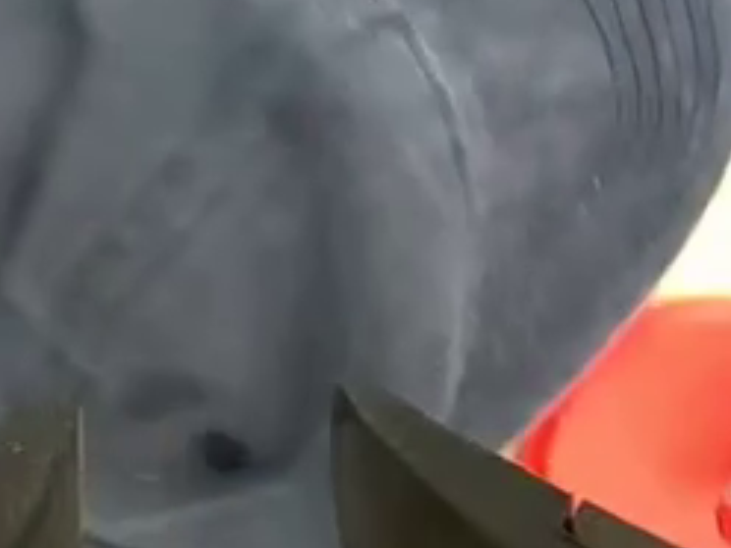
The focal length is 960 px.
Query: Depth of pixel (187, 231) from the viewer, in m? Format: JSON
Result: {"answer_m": 0.156}
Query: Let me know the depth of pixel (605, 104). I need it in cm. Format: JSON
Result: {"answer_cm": 19.7}
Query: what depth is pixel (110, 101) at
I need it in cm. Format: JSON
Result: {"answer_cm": 15.6}
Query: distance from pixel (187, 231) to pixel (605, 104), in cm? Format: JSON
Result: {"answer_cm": 8.7}
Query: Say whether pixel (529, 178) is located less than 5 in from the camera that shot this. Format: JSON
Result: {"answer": false}
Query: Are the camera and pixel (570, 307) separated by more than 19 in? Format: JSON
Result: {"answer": false}
